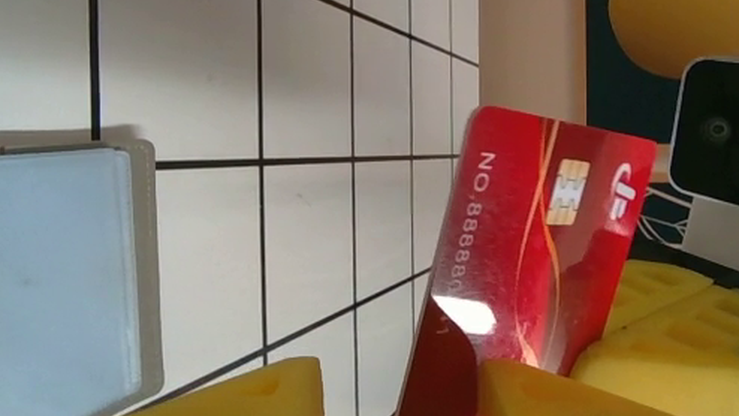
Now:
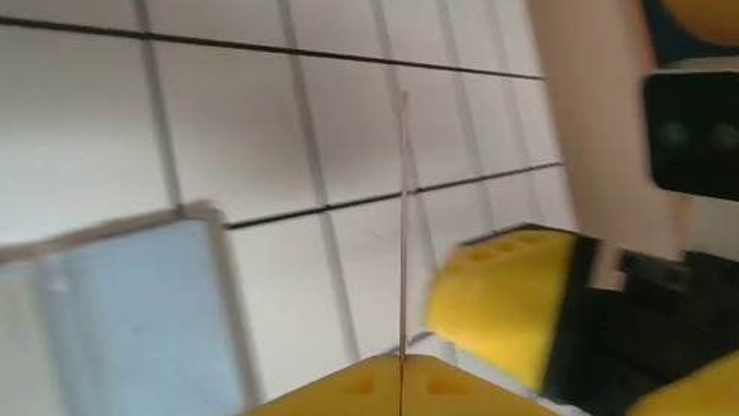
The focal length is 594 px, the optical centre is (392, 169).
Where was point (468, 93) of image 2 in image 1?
[414, 64]
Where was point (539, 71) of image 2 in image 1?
[476, 57]
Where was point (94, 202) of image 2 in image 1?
out of view
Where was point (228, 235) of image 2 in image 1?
[152, 176]
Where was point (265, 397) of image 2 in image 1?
[162, 375]
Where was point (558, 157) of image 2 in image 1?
hidden
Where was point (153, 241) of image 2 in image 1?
[58, 169]
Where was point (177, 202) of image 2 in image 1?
[94, 125]
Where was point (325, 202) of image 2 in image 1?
[260, 155]
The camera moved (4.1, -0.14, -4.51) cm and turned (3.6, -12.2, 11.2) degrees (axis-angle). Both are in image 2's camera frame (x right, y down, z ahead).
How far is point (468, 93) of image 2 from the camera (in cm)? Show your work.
Match in image 1: (414, 64)
Lens distortion: small
Without the rotation = (414, 64) rotated by (-3.6, 12.2, -11.2) degrees = (524, 85)
Disparity in x = 524 - 468 = 56 px
Pixels from centre = 524 - 392 = 132 px
Depth = (focal length × move right - pixels from centre × move ahead) / disparity = (594 × 4.1 - 132 × (-4.51)) / 56 = (2435.4 - (-595.32)) / 56 = 3030.72 / 56 = 54.1 cm
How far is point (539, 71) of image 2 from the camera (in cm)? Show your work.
Match in image 1: (476, 57)
Lens distortion: small
Without the rotation = (476, 57) rotated by (-3.6, 12.2, -11.2) degrees = (587, 63)
Disparity in x = 587 - 539 = 48 px
Pixels from centre = 587 - 392 = 195 px
Depth = (focal length × move right - pixels from centre × move ahead) / disparity = (594 × 4.1 - 195 × (-4.51)) / 48 = (2435.4 - (-879.45)) / 48 = 3314.85 / 48 = 69.1 cm
